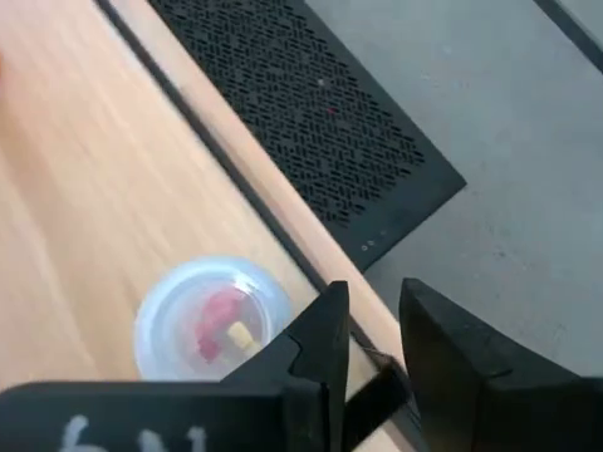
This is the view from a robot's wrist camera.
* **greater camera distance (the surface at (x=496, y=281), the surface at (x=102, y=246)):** The surface at (x=496, y=281).
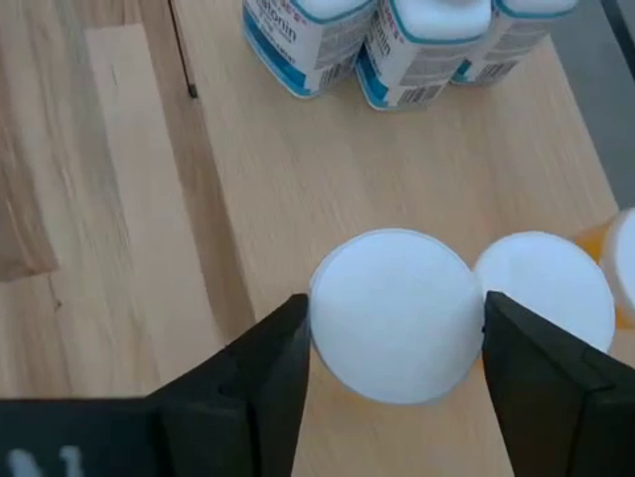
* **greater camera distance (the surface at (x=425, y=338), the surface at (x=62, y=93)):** The surface at (x=62, y=93).
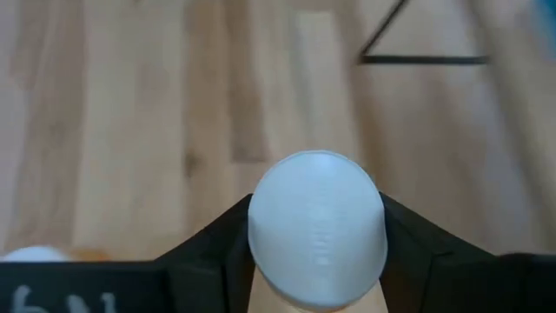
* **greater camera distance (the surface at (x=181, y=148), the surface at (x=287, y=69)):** The surface at (x=287, y=69).
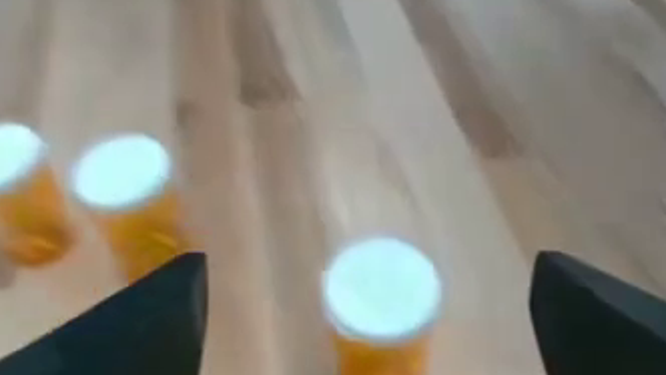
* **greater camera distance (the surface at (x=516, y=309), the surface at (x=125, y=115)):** The surface at (x=125, y=115).
